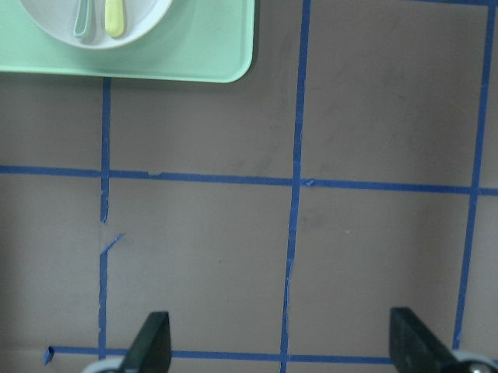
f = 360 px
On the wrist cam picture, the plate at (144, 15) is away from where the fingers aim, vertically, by 23.6 cm up.
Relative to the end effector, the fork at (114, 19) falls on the left.
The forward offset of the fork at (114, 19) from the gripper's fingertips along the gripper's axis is 29.2 cm.
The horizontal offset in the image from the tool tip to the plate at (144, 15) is 14.3 cm to the left.
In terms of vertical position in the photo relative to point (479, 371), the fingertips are further up.
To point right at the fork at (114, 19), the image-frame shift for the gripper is up.
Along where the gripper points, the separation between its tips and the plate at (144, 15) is 29.9 cm.
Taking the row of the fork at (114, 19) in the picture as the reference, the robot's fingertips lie below it.
